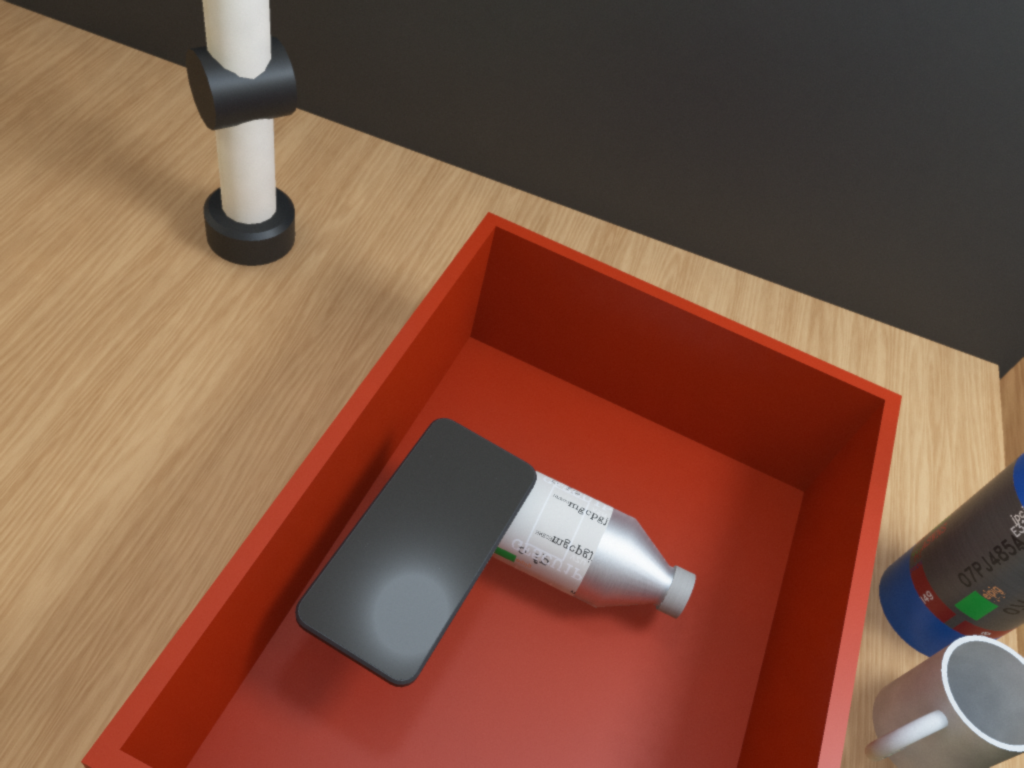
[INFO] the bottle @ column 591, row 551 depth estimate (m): 0.521
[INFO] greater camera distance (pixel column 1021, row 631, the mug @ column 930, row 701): pixel column 1021, row 631
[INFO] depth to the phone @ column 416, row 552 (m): 0.489
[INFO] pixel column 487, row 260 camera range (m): 0.616
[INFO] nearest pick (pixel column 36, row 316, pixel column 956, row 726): pixel column 956, row 726
